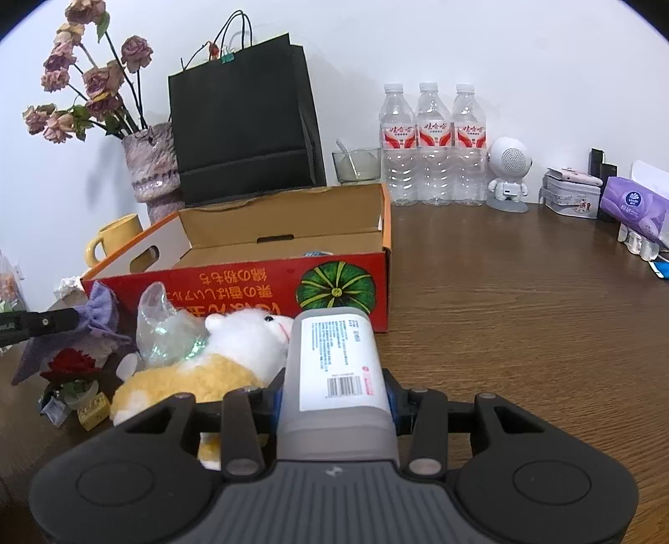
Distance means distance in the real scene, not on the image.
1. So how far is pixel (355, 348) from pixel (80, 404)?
25.1 cm
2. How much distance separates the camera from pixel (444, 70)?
42.3 cm
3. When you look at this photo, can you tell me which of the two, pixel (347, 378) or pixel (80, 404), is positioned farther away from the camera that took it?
pixel (80, 404)
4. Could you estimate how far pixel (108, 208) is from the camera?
69.1 cm
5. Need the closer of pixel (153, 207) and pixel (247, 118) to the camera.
pixel (247, 118)
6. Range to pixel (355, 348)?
11.4 cm
